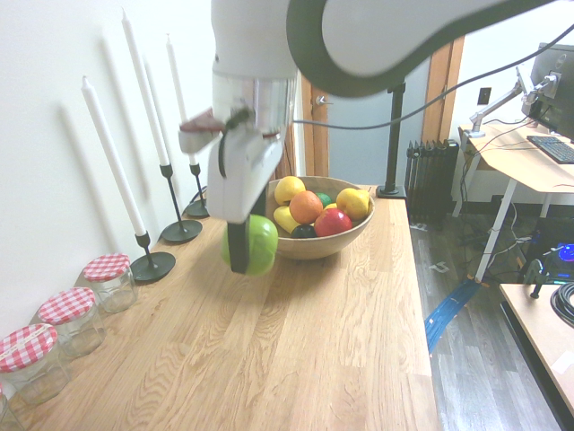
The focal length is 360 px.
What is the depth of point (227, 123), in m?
0.313
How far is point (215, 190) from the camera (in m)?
0.329
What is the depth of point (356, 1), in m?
0.228
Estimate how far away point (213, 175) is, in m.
0.325
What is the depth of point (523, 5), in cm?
24.6
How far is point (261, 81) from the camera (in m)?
0.352
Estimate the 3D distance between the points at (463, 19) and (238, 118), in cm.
19.4
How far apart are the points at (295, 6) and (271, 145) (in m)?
0.198
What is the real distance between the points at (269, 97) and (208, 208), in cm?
12.2
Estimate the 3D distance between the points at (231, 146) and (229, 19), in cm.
11.2
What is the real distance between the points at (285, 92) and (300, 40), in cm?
10.0
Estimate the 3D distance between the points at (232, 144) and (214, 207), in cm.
6.2
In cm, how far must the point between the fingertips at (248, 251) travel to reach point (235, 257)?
4.8
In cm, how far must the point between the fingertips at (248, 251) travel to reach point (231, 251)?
5.3
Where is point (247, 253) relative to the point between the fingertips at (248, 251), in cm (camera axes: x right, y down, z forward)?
0.4, -0.3, -5.4
